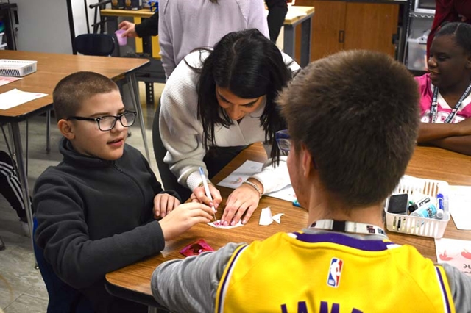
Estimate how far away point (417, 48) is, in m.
5.15
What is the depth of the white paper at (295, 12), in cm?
471.7
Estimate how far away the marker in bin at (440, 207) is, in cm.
144.7
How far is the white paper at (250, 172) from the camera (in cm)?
174.9
